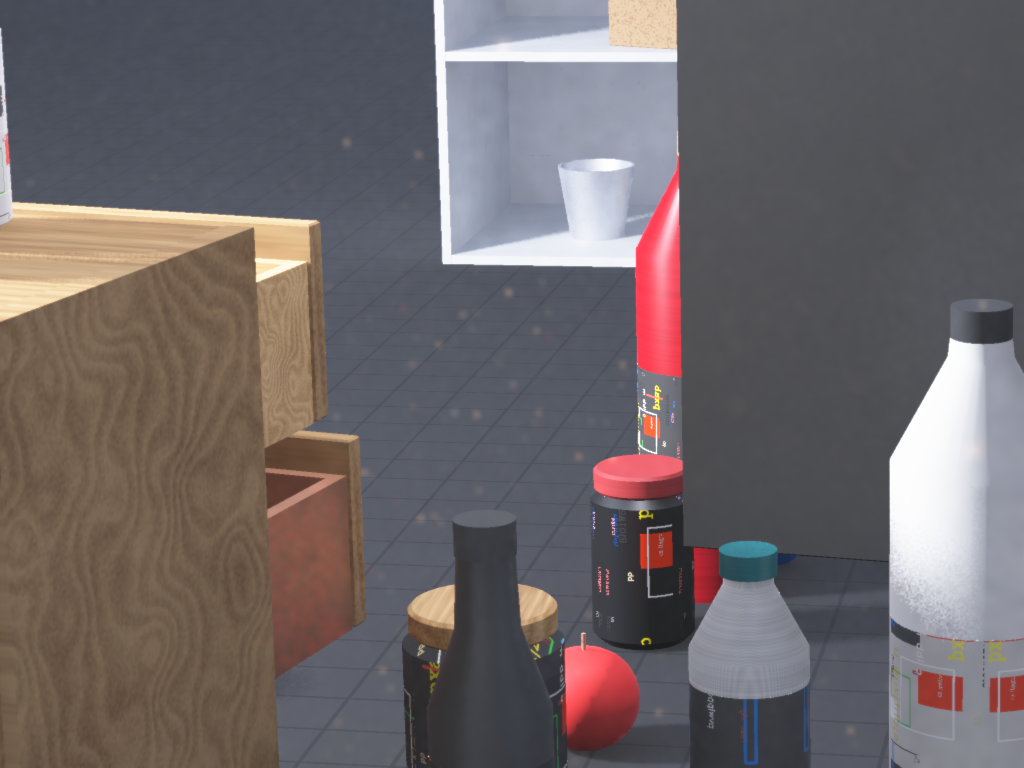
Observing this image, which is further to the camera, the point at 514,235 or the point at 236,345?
the point at 514,235

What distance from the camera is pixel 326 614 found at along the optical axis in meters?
1.588

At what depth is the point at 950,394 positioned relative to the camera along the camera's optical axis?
59.15 inches

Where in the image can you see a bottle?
[749,670]

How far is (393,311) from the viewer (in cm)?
299.1

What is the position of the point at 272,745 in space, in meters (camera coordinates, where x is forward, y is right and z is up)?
(1.494, -0.115, -0.173)

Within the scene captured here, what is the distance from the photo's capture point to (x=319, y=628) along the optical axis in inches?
62.30

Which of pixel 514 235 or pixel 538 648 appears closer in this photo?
pixel 538 648

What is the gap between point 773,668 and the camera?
5.190 ft

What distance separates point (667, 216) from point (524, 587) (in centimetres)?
47.6

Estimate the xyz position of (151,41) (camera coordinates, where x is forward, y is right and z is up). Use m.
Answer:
(5.025, -0.581, 0.552)

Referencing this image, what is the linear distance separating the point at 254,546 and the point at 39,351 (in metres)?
0.214

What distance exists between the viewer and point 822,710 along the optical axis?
73.55 inches

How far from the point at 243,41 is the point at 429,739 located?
11.851ft

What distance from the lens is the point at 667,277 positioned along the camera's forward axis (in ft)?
6.669

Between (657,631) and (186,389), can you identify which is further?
(657,631)

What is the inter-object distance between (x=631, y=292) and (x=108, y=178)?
0.953 metres

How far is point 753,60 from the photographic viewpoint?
65.19 inches
